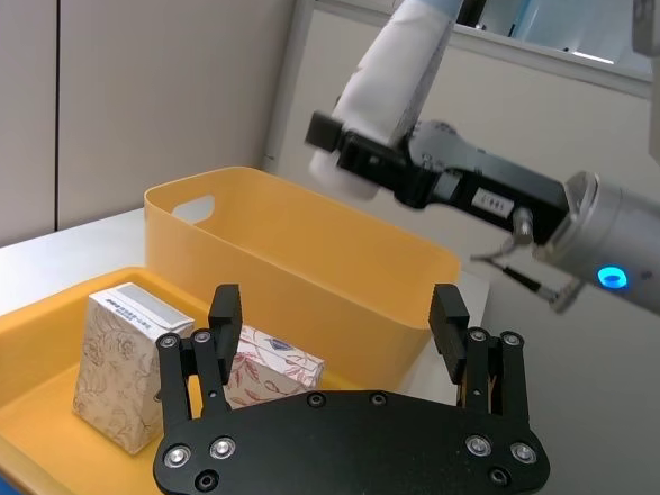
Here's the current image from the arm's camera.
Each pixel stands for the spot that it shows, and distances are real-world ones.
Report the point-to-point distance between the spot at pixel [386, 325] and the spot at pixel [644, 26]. It's about 0.235 m.
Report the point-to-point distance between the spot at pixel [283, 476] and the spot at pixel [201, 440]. It's about 0.024 m.
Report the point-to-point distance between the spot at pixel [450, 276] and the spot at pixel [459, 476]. It's about 0.384 m.
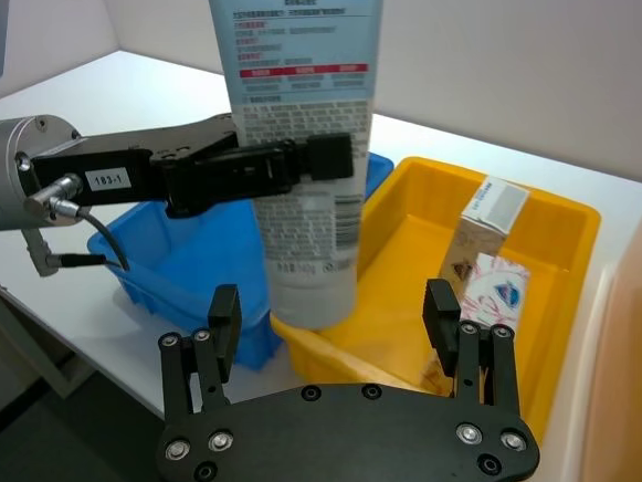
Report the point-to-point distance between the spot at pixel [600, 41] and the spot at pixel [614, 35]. It's about 0.012 m.
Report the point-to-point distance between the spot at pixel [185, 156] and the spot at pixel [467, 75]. It's about 0.460 m.
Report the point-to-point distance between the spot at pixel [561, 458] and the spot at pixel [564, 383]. It's about 0.059 m.
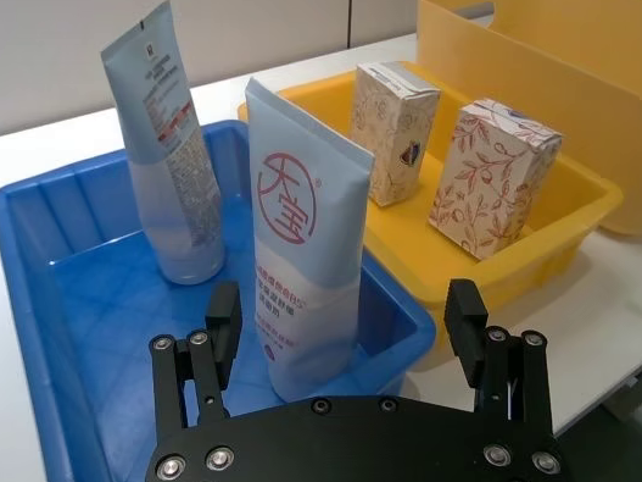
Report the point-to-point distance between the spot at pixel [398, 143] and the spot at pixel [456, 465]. It's about 0.281 m.
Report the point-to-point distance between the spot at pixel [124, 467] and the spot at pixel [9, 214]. It's about 0.170 m.
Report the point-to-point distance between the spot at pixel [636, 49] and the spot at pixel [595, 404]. It's about 0.380 m.
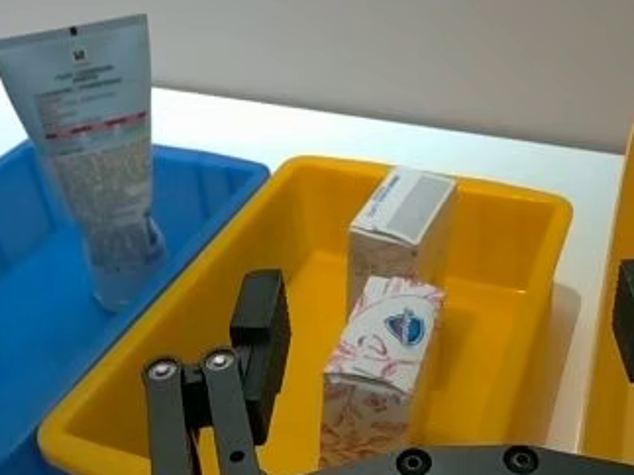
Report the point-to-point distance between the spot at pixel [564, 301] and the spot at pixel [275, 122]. It's about 0.316 m.
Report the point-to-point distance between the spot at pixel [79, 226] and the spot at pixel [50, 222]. It's about 0.147 m.
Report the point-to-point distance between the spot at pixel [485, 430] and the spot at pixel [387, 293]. It's about 0.069 m.
